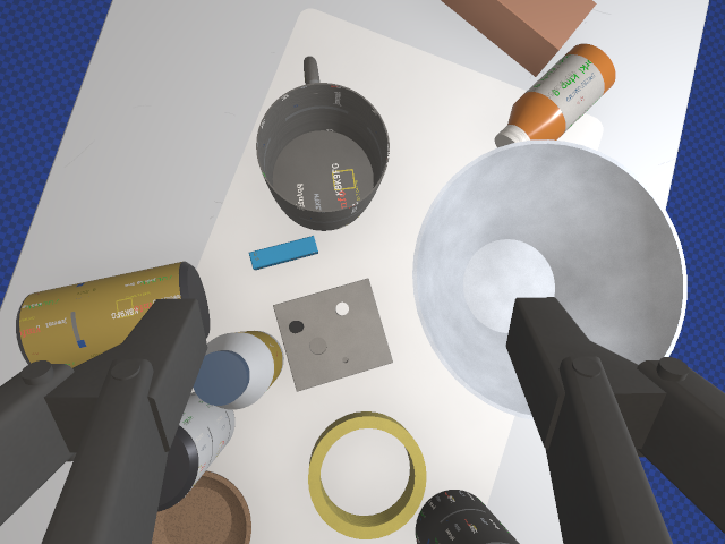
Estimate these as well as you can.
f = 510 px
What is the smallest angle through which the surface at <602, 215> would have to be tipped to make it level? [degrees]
57°
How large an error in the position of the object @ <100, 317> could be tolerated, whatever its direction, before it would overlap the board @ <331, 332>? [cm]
5.4 centimetres
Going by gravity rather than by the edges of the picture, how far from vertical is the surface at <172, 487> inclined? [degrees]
89°
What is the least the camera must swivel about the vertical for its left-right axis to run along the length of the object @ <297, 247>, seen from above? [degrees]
16°
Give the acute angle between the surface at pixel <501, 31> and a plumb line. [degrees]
0°
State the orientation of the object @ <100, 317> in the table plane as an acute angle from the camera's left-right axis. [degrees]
13°
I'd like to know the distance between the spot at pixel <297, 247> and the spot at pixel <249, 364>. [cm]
14.6 centimetres
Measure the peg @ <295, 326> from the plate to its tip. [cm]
4.5 centimetres
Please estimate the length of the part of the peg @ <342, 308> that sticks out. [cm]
2.2 centimetres
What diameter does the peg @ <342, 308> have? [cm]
1.0 centimetres
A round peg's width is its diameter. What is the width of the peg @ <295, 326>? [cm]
1.0 centimetres
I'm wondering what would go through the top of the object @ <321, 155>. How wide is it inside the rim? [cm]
9.2 centimetres
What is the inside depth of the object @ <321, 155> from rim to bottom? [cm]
8.2 centimetres
